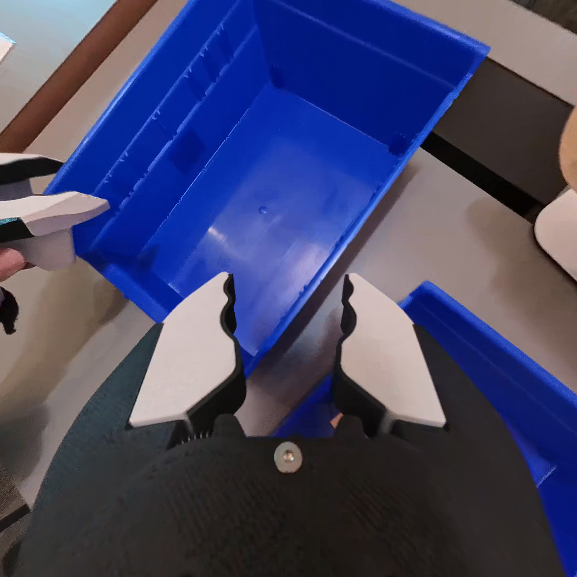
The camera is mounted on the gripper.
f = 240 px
Pixel <346, 406> lies at roughly 0.073 m from the camera.
The camera sees pixel <475, 309> at a depth of 0.228 m.
The estimated depth of pixel <161, 214> from the camera is 0.277 m.
Between pixel <304, 424> and pixel <55, 377>, the object deeper in the scene is pixel <55, 377>.
The distance from the camera to pixel <239, 203> is 0.273 m.
The direct distance between pixel <239, 203> and pixel <475, 309> works out to 0.264 m.
The distance between the lens and pixel <71, 90> is 0.329 m.
